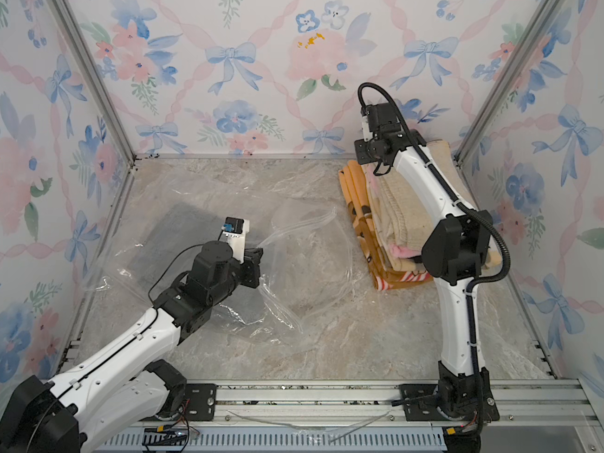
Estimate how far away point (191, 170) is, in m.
1.198
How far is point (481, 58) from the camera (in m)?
0.994
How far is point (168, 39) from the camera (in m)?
0.952
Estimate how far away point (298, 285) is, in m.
0.935
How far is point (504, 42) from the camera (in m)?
0.953
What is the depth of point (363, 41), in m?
0.955
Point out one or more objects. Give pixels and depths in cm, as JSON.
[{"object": "clear plastic vacuum bag", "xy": [308, 254], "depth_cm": 99.5}, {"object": "grey fleece blanket", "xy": [170, 230], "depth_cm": 98.9}]
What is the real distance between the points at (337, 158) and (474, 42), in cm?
53.0
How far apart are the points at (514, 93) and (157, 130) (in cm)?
111.9
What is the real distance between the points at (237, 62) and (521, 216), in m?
0.917
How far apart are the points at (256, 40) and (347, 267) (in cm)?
67.2
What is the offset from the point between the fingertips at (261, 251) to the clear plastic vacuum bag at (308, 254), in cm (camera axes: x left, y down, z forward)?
-12.7, 4.0, 18.2
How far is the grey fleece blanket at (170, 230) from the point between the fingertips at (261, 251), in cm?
32.1
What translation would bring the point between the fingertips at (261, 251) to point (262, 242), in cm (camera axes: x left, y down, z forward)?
-0.3, -2.2, -1.7
